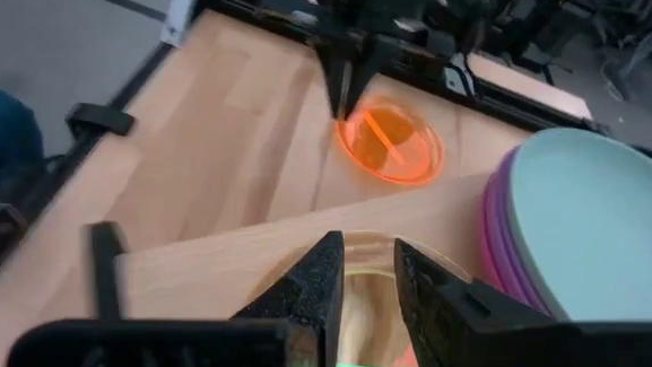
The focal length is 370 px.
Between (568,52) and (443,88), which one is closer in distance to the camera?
(443,88)

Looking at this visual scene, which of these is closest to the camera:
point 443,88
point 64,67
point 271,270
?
point 271,270

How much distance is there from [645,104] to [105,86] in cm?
376.4

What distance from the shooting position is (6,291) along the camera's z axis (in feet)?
0.906

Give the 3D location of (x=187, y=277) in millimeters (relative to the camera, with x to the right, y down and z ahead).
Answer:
(-69, 46, 181)

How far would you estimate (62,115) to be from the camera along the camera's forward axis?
4.456 feet

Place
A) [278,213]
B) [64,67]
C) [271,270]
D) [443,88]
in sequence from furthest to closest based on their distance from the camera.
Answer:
[64,67], [443,88], [278,213], [271,270]

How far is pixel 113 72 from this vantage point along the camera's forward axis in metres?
1.556

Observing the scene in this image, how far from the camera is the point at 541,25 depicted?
2470 millimetres

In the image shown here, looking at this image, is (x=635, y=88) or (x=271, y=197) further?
(x=635, y=88)

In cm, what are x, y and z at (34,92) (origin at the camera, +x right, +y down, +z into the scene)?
(-111.2, -34.9, 138.9)

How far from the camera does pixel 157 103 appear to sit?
42.4 cm

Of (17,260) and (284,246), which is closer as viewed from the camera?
(284,246)

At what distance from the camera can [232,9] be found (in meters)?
0.557

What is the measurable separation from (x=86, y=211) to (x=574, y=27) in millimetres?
3061

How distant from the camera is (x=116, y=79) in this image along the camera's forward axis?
1.534 metres

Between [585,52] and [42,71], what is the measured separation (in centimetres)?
390.5

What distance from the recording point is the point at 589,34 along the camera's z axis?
3376 mm

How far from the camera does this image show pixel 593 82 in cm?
286.6

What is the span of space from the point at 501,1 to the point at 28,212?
2.904 meters

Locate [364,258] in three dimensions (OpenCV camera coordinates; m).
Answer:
(0.022, 0.042, 0.206)

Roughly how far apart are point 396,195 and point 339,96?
129 millimetres

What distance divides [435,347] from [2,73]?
188.3 centimetres
